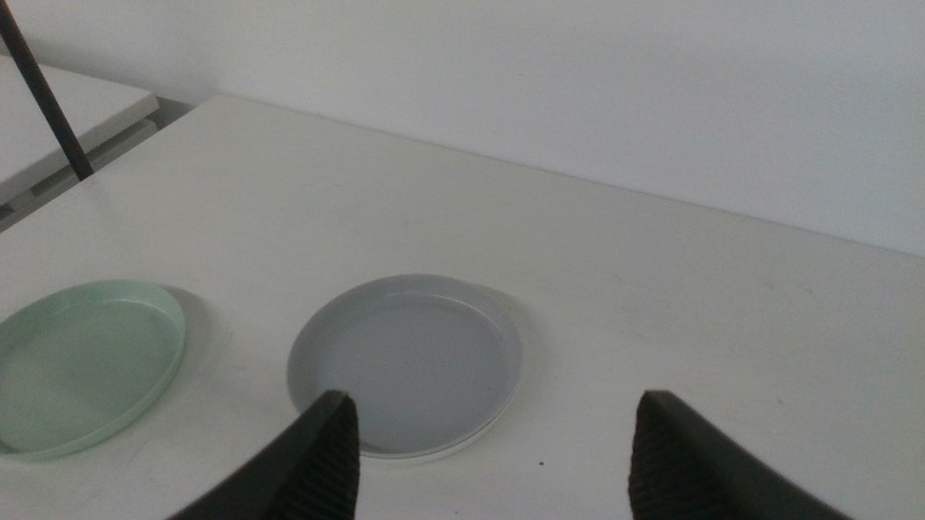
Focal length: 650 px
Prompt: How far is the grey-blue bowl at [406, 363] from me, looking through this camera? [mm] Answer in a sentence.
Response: The grey-blue bowl at [406, 363] sits about 528 millimetres away.

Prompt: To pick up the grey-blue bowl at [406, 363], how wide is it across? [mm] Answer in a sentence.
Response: It measures about 183 millimetres.

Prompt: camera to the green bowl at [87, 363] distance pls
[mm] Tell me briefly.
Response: About 563 millimetres from the camera.

